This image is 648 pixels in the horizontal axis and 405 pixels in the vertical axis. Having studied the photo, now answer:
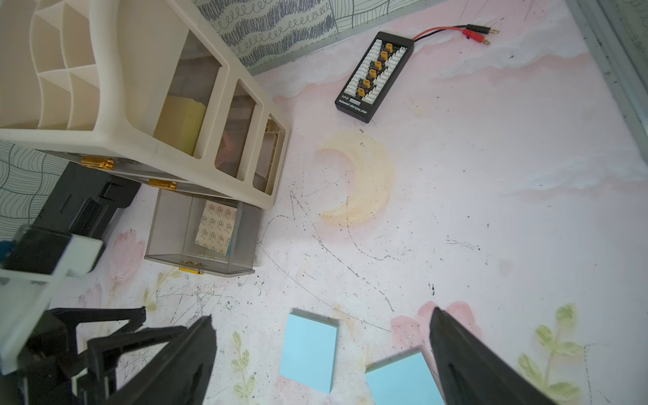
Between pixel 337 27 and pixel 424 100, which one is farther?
pixel 337 27

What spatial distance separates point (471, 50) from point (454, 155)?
0.17 m

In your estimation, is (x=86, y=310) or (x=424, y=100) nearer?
(x=86, y=310)

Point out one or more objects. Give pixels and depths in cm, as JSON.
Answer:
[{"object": "black connector board", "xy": [375, 75], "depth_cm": 37.9}]

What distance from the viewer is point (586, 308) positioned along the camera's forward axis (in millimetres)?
244

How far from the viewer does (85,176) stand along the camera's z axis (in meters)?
0.51

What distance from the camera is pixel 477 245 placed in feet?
0.95

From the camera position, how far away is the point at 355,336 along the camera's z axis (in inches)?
12.32

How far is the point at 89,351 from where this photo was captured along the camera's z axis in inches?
6.34

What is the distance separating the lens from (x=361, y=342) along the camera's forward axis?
30.8 cm

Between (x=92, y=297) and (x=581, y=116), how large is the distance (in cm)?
91.3

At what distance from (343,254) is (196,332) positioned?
10.83 inches

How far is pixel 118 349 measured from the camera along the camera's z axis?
0.17 metres

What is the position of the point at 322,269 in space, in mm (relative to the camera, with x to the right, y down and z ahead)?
(3, 101, 349)

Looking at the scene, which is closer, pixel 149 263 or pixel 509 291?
pixel 509 291

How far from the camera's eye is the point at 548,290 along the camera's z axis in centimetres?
25.7

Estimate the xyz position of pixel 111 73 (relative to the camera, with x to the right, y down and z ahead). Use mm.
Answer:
(-156, -87, 169)

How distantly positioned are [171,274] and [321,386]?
0.34 m
